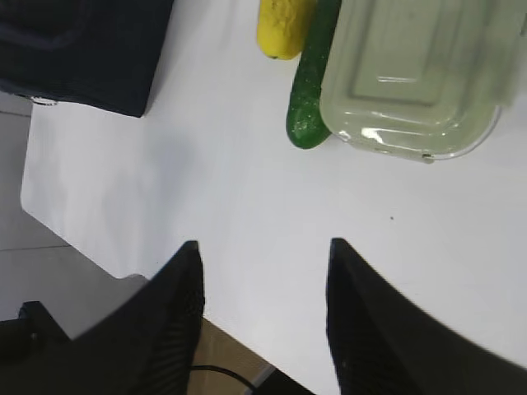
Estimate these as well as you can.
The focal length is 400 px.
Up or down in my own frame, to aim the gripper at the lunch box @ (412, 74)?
up
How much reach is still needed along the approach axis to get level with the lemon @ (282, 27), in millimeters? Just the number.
231
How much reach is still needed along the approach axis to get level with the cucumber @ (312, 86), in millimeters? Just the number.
191
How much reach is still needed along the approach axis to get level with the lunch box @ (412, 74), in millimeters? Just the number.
120
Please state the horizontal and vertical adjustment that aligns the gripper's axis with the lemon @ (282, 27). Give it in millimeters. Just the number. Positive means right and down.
[20, -53]
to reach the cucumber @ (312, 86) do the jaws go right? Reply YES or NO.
YES
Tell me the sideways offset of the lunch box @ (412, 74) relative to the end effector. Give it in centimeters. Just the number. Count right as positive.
8.3
